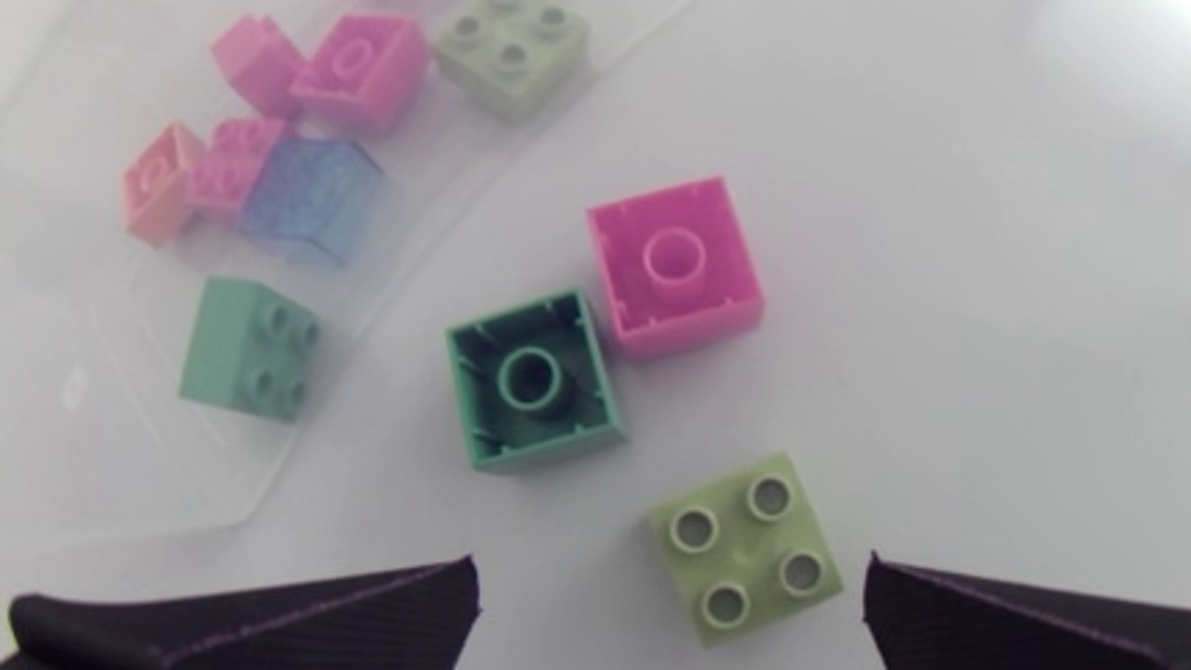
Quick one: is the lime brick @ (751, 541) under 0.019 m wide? No
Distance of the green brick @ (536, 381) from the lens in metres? Approx. 0.134 m
